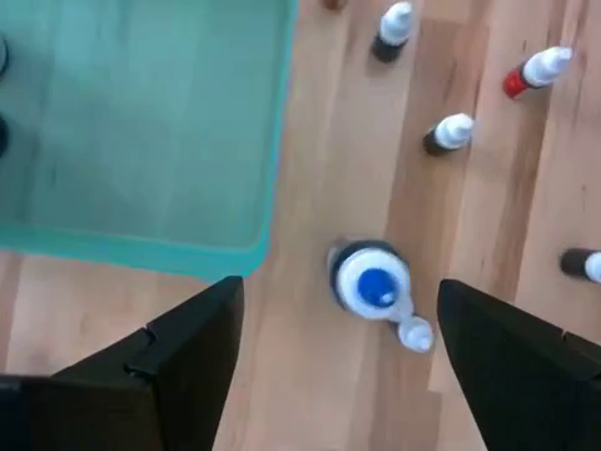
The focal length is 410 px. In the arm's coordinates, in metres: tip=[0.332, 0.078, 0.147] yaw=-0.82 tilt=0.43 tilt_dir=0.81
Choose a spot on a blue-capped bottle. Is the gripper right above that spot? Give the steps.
Blue-capped bottle: at (368, 269)
Going straight down, the gripper lands at: (341, 288)
Error right in the image ≈ 0.010 m
Error up in the image ≈ 0.007 m
Image right, in the arm's axes = (cos(yaw), sin(yaw)) = (cos(-0.82), sin(-0.82)) = (0.682, -0.731)
Image up, in the arm's axes = (-sin(yaw), cos(yaw)) = (0.731, 0.682)
Move = error right × image right + error up × image up = 0.010 × (0.682, -0.731) + 0.007 × (0.731, 0.682) = (0.012, -0.003) m
Goal = tip + move = (0.332, 0.078) + (0.012, -0.003) = (0.344, 0.075) m
Length of the move = √(0.012² + (-0.003)²) = 0.012 m
Lined up (within 0.02 m)? 0.012 < 0.02, so yes
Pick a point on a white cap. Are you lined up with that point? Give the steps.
White cap: at (547, 64)
Going straight down, the gripper lands at: (341, 288)
Error right in the image ≈ 0.112 m
Error up in the image ≈ 0.114 m
Image right, in the arm's axes = (cos(yaw), sin(yaw)) = (cos(-0.82), sin(-0.82)) = (0.682, -0.731)
Image up, in the arm's axes = (-sin(yaw), cos(yaw)) = (0.731, 0.682)
Move = error right × image right + error up × image up = 0.112 × (0.682, -0.731) + 0.114 × (0.731, 0.682) = (0.160, -0.004) m
Goal = tip + move = (0.332, 0.078) + (0.160, -0.004) = (0.492, 0.074) m
Length of the move = √(0.160² + (-0.004)²) = 0.160 m
Lined up (within 0.02 m)? 0.160 ≥ 0.02, so no
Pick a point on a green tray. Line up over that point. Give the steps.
Green tray: at (138, 94)
Going straight down, the gripper lands at: (341, 288)
Error right in the image ≈ -0.124 m
Error up in the image ≈ 0.116 m
Image right, in the arm's axes = (cos(yaw), sin(yaw)) = (cos(-0.82), sin(-0.82)) = (0.682, -0.731)
Image up, in the arm's axes = (-sin(yaw), cos(yaw)) = (0.731, 0.682)
Move = error right × image right + error up × image up = -0.124 × (0.682, -0.731) + 0.116 × (0.731, 0.682) = (0.000, 0.170) m
Goal = tip + move = (0.332, 0.078) + (0.000, 0.170) = (0.332, 0.248) m
Length of the move = √(0.000² + 0.170²) = 0.170 m
Lined up to begin with (within 0.02 m)? 0.170 ≥ 0.02, so no
